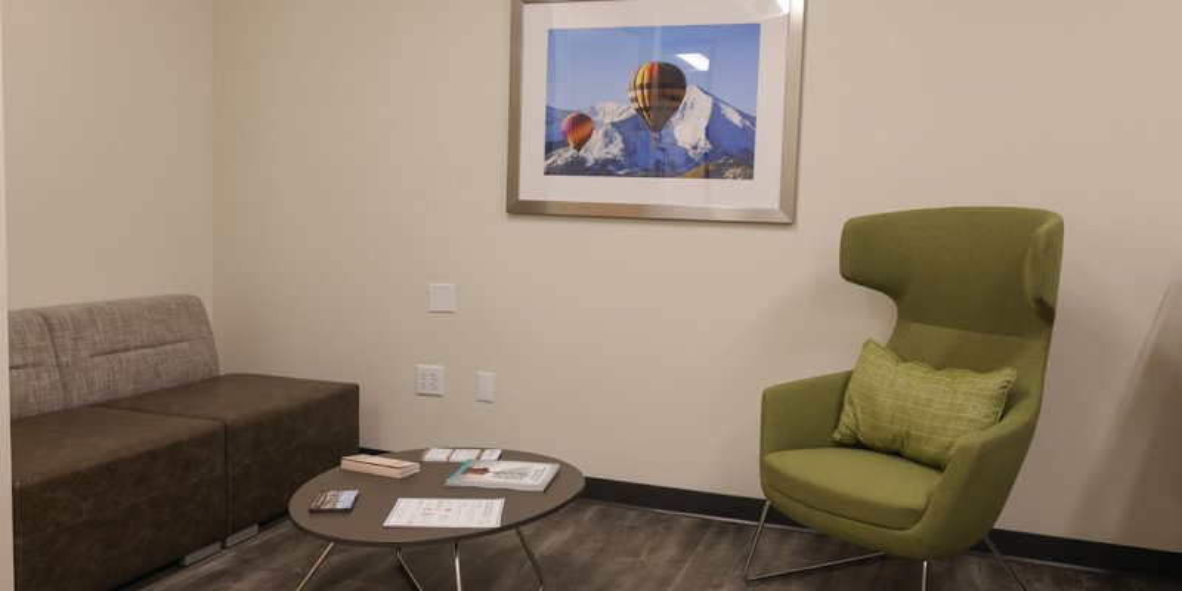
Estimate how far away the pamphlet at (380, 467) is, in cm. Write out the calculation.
Endpoints: (340, 460), (418, 472)
Physical size ≈ 22.8 cm
Size in the image = √((418 - 340)² + (472 - 460)²) = 79 px
Focal length ≈ 930 px
Depth = focal length × physical size / size in the image = 930 × 22.8 / 79 = 268.4 cm
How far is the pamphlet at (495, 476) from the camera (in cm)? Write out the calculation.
Endpoints: (454, 471), (554, 478)
Physical size ≈ 28.1 cm
Size in the image = √((554 - 454)² + (478 - 471)²) = 100 px
Depth = focal length × physical size / size in the image = 930 × 28.1 / 100 = 261.3 cm
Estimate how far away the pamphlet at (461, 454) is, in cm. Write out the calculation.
Endpoints: (423, 455), (500, 455)
Physical size ≈ 23.9 cm
Size in the image = 500 - 423 = 77 px
Depth = focal length × physical size / size in the image = 930 × 23.9 / 77 = 288.7 cm
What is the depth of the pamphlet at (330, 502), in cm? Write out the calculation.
Endpoints: (312, 501), (356, 500)
Physical size ≈ 11.4 cm
Size in the image = √((356 - 312)² + (501 - 500)²) = 44 px
Depth = focal length × physical size / size in the image = 930 × 11.4 / 44 = 241.0 cm
